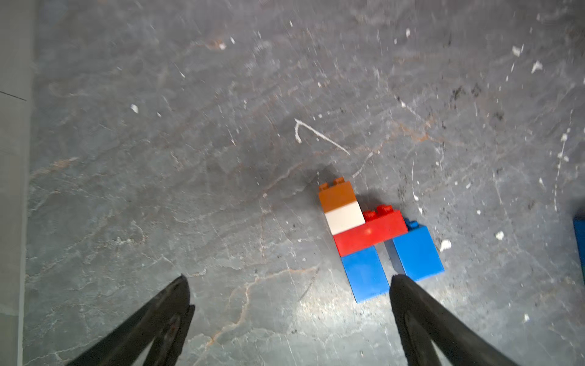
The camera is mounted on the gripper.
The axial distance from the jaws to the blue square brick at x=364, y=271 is 61 mm.
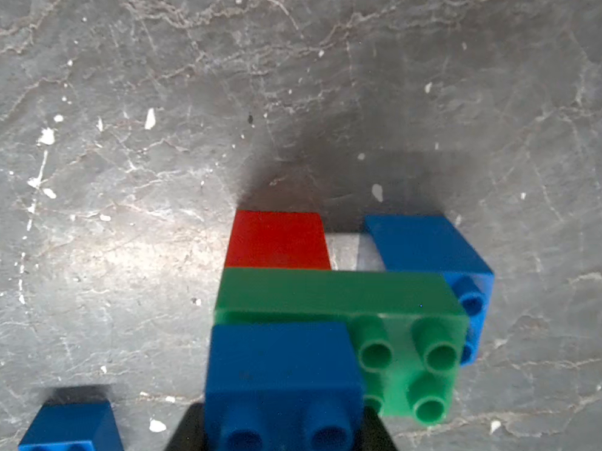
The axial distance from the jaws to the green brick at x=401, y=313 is 15 mm.
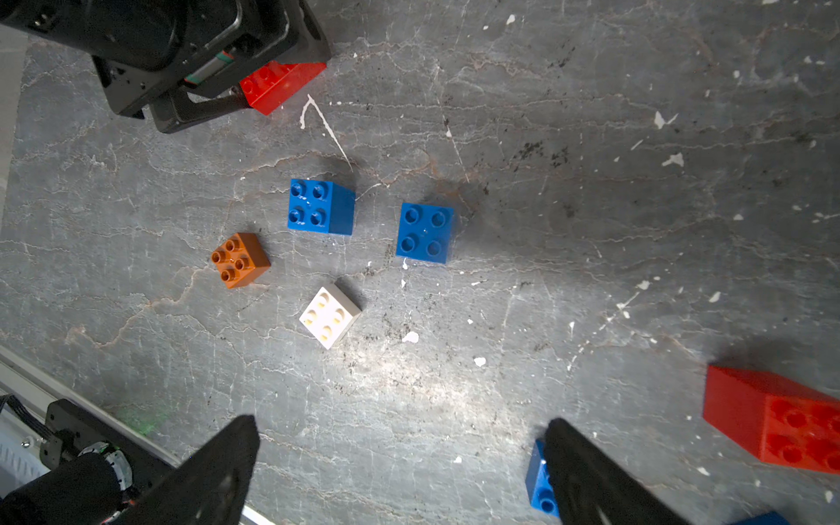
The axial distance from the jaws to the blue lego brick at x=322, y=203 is 126 mm.
